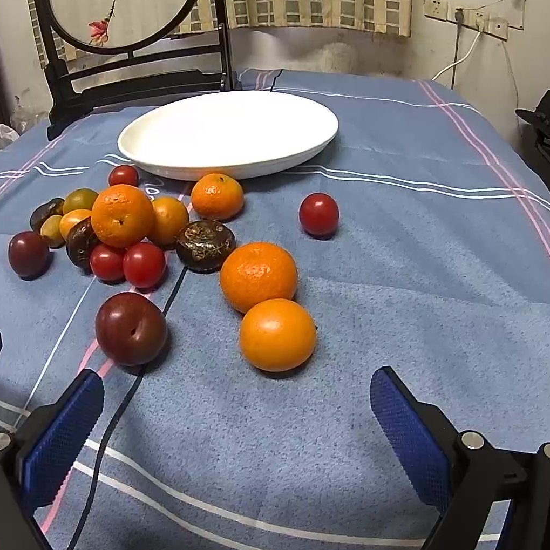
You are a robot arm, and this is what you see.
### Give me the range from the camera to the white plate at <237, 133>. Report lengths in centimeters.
Somewhere near 39.5 cm.

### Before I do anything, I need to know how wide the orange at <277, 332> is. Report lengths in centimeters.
Just about 3.8 cm.

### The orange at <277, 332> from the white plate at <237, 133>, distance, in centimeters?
~31.8 cm

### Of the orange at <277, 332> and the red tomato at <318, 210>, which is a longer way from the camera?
The red tomato is the more distant one.

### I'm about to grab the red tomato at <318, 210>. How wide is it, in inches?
Maybe 1.2 in.

